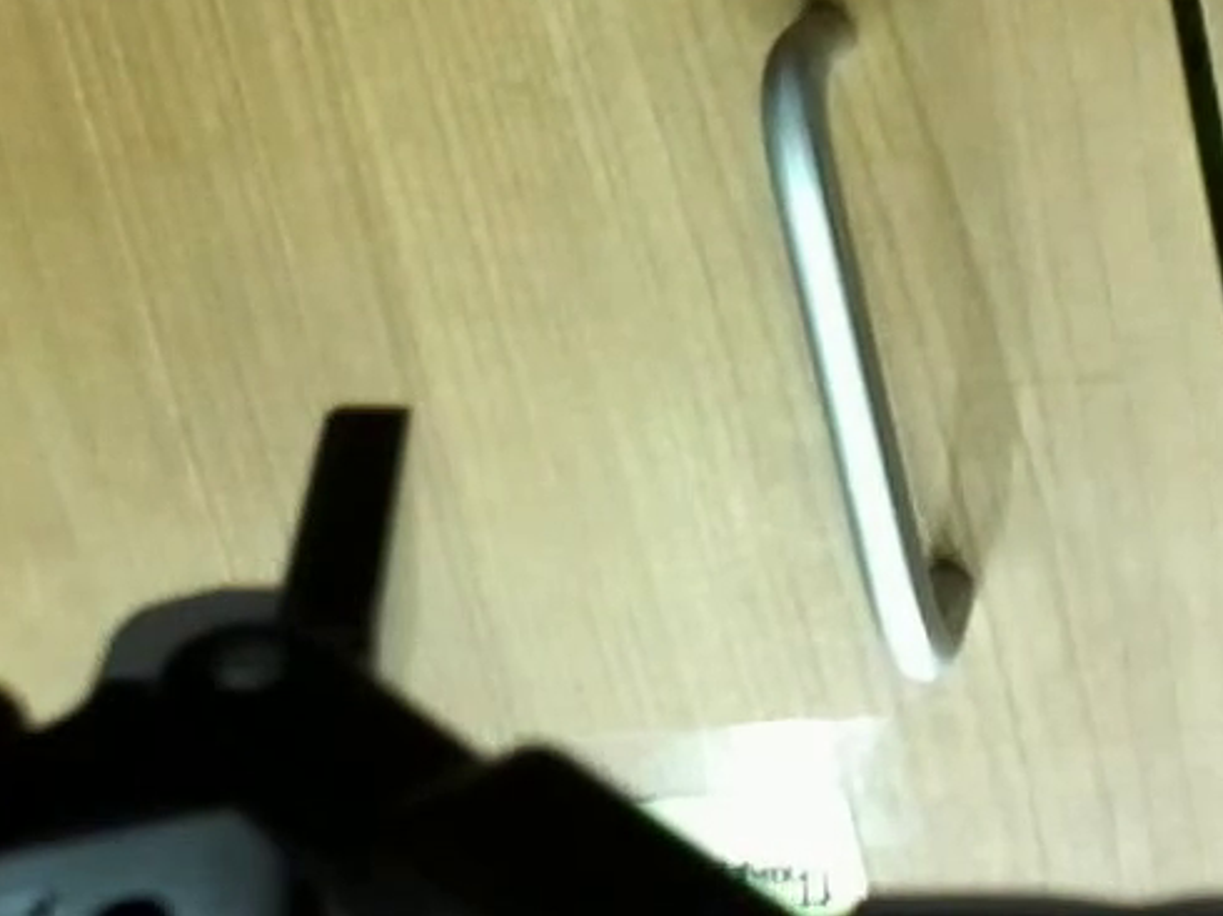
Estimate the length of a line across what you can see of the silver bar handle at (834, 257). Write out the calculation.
Real span ≈ 10.2 cm
Endpoints: (794, 22), (908, 678)
Apparent span = sqrt((908 - 794)^2 + (678 - 22)^2) = 666 px
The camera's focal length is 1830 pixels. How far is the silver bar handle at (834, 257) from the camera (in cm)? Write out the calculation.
Depth = focal length * real span / apparent span = 1830 * 10.2 / 666 = 28.0 cm
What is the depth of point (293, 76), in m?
0.324
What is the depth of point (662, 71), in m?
0.302
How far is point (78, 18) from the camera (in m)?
0.335
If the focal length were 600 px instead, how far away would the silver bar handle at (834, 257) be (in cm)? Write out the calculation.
Depth = focal length * real span / apparent span = 600 * 10.2 / 666 = 9.2 cm
